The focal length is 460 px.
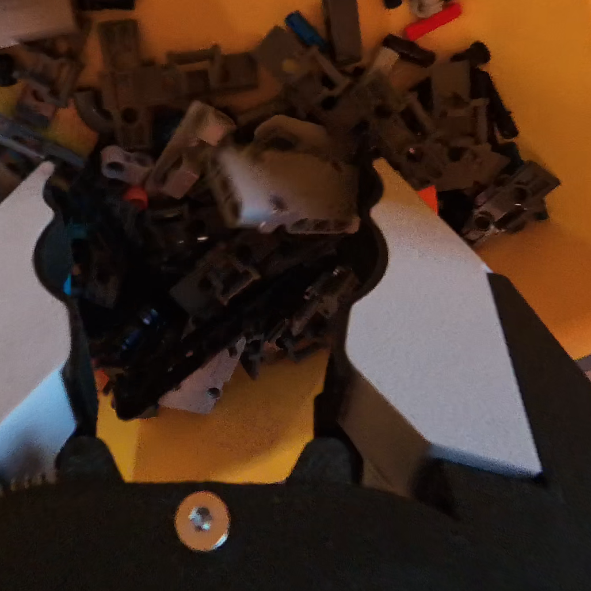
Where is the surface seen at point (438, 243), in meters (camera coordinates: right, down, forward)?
(0.028, -0.012, 0.101)

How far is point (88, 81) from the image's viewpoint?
0.407 feet

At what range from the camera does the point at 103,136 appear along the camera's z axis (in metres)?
0.132

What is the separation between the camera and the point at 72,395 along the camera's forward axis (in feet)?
0.233

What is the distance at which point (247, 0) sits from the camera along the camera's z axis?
0.119 metres

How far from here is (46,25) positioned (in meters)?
0.103

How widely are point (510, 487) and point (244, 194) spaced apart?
0.077 metres

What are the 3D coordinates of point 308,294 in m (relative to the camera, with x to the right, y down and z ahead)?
(0.003, -0.002, 0.167)

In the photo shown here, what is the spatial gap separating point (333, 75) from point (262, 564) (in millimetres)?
119

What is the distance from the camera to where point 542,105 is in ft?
0.443

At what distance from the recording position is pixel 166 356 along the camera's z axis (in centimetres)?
16.3

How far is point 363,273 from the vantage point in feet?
0.341

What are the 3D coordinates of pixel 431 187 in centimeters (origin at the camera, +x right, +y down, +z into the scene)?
(4.2, -3.6, 15.4)

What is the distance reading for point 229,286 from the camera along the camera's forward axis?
0.154 m
